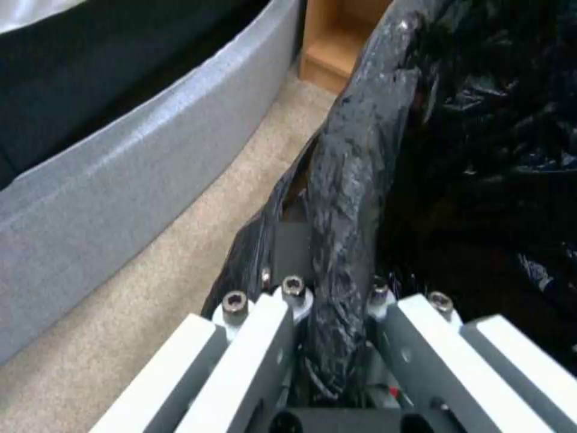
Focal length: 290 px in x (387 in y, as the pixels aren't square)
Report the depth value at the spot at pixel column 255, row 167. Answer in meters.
0.681 meters
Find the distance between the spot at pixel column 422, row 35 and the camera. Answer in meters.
0.134 meters
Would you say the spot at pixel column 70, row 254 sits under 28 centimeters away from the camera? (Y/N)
N
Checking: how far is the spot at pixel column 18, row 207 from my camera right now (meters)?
0.353 meters
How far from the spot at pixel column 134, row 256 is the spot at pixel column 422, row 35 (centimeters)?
53.5 centimeters
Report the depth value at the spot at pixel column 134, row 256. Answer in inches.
20.8 inches
